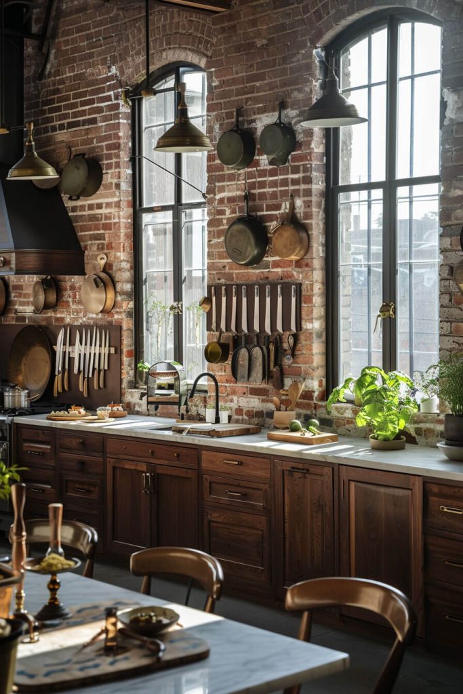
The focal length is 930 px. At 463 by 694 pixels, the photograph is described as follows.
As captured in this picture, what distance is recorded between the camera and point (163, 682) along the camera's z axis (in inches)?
86.8

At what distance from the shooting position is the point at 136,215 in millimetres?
7141

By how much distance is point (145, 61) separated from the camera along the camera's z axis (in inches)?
270

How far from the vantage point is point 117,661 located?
229cm

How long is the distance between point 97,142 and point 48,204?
2.07 ft

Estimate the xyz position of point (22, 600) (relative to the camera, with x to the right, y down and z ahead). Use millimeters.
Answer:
(-591, 716, 2621)

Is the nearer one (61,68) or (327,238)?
(327,238)

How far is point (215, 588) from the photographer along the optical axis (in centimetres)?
298

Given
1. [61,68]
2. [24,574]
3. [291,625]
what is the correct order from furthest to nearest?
[61,68], [291,625], [24,574]

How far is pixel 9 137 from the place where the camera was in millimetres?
7539

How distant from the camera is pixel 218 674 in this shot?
225 centimetres

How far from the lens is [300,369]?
586 cm

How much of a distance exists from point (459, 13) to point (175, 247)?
2711mm

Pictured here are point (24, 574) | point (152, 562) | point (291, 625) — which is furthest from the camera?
point (291, 625)

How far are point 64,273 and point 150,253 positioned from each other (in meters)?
0.71

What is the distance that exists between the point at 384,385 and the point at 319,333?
0.81 meters

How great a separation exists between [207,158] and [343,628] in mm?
3231

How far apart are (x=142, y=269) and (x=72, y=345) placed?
884 mm

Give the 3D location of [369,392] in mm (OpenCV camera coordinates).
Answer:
(759, 247, 5082)

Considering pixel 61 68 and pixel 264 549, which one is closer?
pixel 264 549

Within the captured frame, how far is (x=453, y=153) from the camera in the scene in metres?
5.01

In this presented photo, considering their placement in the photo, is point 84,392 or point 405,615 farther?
point 84,392

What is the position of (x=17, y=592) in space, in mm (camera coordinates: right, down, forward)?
(-600, 688, 2602)
